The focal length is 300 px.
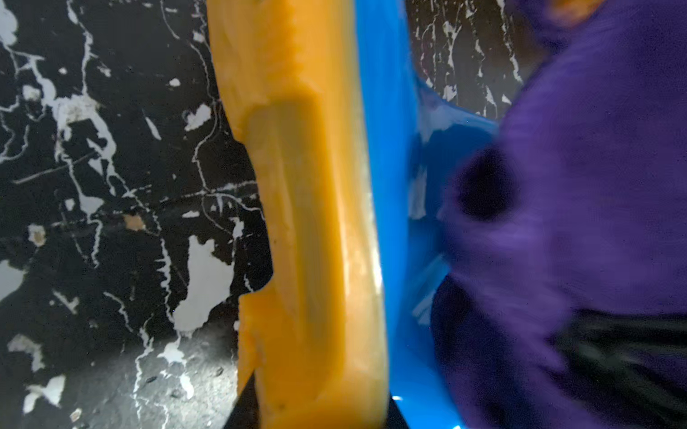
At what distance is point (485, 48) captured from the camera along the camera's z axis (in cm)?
23.5

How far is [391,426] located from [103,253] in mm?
125

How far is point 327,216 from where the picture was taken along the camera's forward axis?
63 millimetres

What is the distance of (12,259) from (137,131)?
0.065 m

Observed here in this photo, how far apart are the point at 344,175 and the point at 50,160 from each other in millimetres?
127

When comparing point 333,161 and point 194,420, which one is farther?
point 194,420

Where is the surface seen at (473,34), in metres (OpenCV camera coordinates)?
(0.093, -0.122, 0.229)

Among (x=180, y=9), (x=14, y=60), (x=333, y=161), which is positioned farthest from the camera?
(x=180, y=9)

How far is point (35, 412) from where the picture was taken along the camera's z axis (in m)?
0.108

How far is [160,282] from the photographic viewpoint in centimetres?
12.9

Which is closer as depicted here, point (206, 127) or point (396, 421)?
point (396, 421)

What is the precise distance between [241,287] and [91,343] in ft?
0.209

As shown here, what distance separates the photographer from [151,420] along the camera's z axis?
12.7 cm

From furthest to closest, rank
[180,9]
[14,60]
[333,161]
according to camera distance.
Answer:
[180,9] > [14,60] > [333,161]

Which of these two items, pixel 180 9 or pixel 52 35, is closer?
pixel 52 35

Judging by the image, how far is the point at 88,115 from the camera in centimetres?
11.7

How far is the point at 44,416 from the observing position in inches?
4.29

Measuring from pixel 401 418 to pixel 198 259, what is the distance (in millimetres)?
105

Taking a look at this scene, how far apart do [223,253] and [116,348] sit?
5.7cm

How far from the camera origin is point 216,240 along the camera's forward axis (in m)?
0.141

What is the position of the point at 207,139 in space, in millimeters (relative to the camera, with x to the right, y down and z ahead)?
(-66, -34, 140)

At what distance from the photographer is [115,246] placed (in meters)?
0.121

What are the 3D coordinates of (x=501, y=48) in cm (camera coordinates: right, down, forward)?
(11.9, -12.0, 24.4)
